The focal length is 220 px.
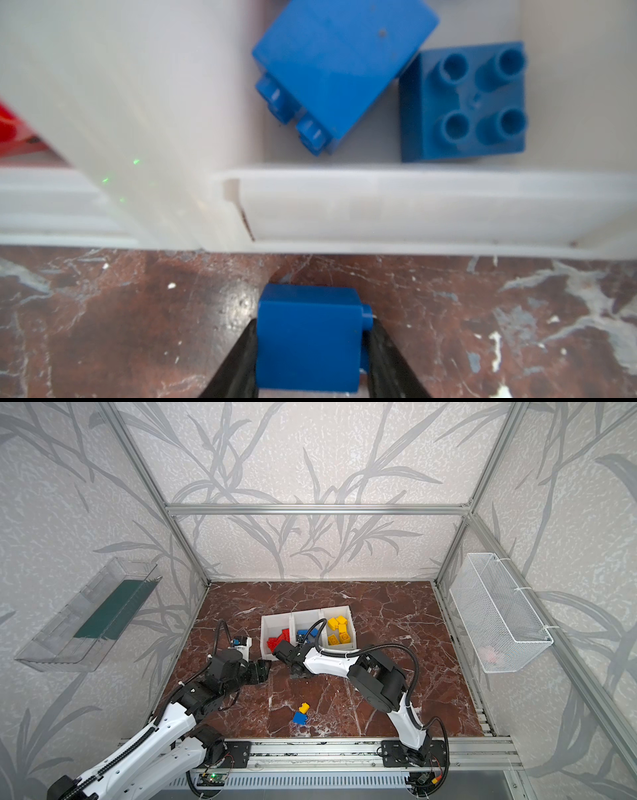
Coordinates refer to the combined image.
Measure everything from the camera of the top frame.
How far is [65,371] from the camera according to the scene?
0.103m

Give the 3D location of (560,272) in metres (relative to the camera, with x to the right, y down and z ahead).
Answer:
(0.104, 0.028, 0.093)

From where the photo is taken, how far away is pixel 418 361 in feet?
0.318

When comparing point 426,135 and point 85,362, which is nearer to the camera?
point 426,135

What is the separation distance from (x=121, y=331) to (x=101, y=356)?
15mm

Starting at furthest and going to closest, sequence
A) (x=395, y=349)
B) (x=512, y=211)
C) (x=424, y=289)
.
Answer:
(x=424, y=289)
(x=395, y=349)
(x=512, y=211)

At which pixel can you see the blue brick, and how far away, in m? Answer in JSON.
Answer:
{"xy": [308, 339], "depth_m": 0.082}

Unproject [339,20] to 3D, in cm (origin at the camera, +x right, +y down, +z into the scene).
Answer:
(0.7, -4.2, 5.6)

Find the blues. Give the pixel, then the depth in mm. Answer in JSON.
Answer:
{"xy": [463, 104], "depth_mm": 69}

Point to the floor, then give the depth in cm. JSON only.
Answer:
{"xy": [137, 326], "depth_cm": 10.0}

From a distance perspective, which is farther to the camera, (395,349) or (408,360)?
(408,360)

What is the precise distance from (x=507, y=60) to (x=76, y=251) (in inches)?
6.99

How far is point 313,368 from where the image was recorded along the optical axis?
82 millimetres

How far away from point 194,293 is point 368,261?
0.252ft

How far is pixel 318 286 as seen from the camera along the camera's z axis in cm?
9.5

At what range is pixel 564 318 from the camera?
0.094 meters

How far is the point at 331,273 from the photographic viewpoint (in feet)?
0.315

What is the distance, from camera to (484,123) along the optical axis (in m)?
0.069

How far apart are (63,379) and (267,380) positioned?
0.334 ft

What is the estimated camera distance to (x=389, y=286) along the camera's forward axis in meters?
0.096
